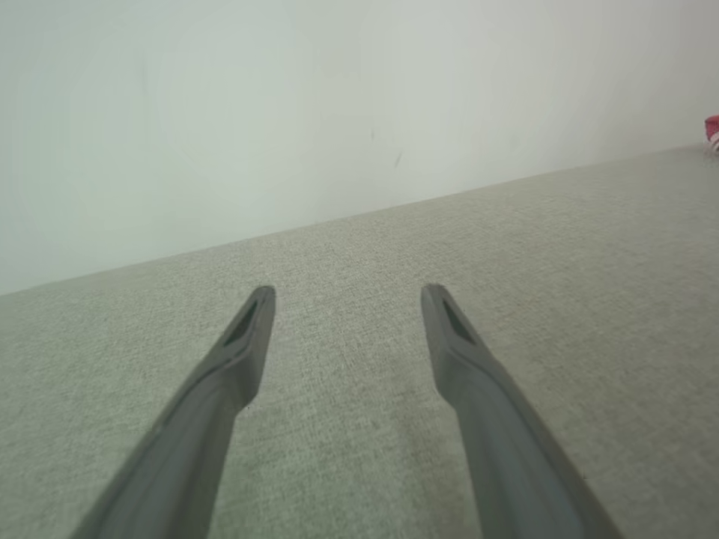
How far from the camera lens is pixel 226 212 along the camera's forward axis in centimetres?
45.6

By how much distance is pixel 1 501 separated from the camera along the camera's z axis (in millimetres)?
108

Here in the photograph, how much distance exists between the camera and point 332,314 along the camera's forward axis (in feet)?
0.600

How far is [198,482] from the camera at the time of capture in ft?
0.199

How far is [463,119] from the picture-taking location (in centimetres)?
50.6

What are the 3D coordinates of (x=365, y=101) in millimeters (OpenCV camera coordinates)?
(7, -206, 454)

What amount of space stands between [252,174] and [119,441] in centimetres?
37.1

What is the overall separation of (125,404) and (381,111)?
1.410ft

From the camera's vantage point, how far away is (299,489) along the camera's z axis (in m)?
0.108

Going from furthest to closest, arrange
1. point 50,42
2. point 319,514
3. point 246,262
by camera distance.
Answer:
point 50,42
point 246,262
point 319,514

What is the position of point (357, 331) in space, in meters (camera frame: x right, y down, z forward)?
(-0.001, 0.029, 0.169)

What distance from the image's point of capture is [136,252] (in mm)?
440

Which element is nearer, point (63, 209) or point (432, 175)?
point (63, 209)

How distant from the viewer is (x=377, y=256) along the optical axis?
23.5cm

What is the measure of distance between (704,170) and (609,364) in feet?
1.032

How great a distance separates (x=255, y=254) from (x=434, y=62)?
0.359 m

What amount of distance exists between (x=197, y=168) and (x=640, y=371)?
44.1 centimetres

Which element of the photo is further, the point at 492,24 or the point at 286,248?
the point at 492,24

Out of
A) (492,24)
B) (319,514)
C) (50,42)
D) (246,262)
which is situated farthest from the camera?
(492,24)

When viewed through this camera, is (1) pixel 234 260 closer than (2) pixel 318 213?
Yes

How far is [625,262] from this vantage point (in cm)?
19.9

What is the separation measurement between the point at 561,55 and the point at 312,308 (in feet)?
1.771

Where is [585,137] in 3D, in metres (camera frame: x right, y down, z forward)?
(0.352, -0.207, 0.581)
